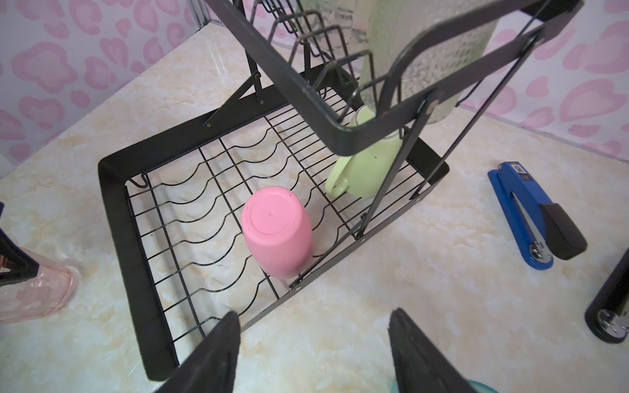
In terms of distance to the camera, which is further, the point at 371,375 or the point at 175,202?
the point at 175,202

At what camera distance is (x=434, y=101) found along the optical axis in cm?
11.1

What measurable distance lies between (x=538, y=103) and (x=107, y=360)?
0.774 metres

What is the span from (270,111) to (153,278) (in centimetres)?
31.0

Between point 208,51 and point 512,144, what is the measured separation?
27.21 inches

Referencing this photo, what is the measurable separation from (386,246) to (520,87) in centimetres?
39.1

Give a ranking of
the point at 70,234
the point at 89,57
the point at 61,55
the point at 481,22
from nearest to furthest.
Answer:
1. the point at 481,22
2. the point at 70,234
3. the point at 61,55
4. the point at 89,57

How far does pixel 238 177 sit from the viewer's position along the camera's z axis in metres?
0.377

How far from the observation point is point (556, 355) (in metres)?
0.262

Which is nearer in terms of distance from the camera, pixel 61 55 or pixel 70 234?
pixel 70 234

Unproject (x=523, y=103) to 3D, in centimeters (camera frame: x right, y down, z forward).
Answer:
(40.7, -17.1, 42.5)

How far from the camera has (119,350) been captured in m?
0.270

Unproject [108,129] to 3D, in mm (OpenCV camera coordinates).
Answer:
(-403, -126, 434)

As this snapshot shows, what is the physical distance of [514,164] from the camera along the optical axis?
0.345 metres

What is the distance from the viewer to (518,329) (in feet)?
0.900

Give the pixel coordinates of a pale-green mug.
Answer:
(364, 174)

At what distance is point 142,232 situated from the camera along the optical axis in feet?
1.104

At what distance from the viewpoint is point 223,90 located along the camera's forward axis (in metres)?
0.482

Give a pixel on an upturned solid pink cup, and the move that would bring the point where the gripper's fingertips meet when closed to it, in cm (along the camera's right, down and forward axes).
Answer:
(275, 231), offset (-3.3, -2.2, 10.6)
